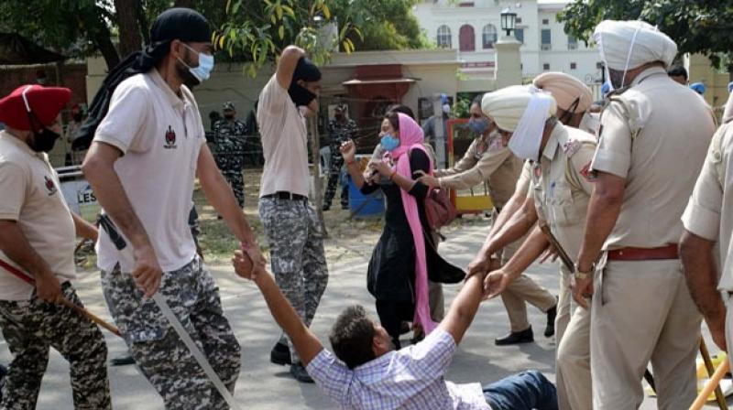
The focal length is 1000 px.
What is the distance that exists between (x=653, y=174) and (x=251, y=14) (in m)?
11.1

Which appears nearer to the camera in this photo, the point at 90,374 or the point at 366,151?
the point at 90,374

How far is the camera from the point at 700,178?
10.6 ft

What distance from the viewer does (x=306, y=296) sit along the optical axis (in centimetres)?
650

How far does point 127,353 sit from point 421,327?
2028 millimetres

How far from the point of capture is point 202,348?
4.27 meters

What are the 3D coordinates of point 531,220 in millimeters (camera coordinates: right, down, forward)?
(790, 72, 4785)

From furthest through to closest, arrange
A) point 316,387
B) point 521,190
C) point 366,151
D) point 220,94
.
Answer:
point 220,94 > point 366,151 > point 316,387 > point 521,190

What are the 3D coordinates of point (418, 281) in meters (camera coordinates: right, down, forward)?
(0.35, 0.51, 6.69)

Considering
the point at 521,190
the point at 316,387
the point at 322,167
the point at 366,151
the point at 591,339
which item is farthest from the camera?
the point at 366,151

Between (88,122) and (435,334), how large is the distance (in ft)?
5.38

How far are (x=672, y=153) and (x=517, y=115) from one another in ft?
2.35

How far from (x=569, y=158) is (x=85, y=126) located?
2045 mm

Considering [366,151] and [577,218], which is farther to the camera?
[366,151]

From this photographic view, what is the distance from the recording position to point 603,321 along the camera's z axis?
412cm

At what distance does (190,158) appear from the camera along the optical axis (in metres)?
4.21

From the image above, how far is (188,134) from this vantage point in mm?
4211

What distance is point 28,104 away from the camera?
4883mm

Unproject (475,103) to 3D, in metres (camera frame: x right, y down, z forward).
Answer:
(0.85, -0.79, 7.86)

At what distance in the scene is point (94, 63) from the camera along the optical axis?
26781 millimetres

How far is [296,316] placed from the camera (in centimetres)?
373

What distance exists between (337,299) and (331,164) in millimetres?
8722

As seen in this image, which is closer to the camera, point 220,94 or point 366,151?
point 366,151
